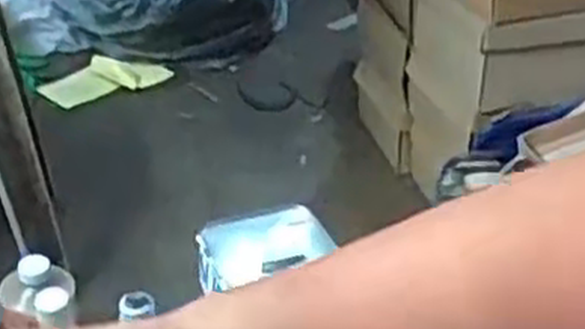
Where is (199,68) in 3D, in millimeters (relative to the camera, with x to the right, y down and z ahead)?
(-148, -153, 1568)

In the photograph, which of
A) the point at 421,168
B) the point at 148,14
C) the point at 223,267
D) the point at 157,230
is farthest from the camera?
the point at 148,14

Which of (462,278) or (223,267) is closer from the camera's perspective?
(462,278)

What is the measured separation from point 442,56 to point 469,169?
12.7 centimetres

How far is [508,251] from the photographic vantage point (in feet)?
1.01

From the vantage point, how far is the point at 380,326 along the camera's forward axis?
0.31 metres

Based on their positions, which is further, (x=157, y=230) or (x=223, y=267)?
(x=157, y=230)

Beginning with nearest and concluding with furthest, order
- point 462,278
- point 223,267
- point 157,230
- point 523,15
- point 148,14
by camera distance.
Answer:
point 462,278 → point 223,267 → point 523,15 → point 157,230 → point 148,14

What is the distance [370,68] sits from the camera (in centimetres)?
141.0

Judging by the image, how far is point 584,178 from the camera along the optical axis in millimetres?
332

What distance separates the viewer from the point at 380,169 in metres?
1.38

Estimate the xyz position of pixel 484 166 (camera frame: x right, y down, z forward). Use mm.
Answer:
(211, 2, 1112)

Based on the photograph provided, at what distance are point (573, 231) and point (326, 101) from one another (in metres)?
1.22

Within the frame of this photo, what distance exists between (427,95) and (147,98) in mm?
477

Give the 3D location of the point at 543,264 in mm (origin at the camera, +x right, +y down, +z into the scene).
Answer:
(75, 30, 306)

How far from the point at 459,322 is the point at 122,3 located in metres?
1.26

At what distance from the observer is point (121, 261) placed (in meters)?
1.08

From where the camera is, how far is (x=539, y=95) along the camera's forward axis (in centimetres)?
110.4

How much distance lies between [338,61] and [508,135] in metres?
0.56

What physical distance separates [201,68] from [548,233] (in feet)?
4.23

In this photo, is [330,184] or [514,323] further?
[330,184]

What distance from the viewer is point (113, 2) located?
59.01 inches

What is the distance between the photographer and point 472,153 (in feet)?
3.67
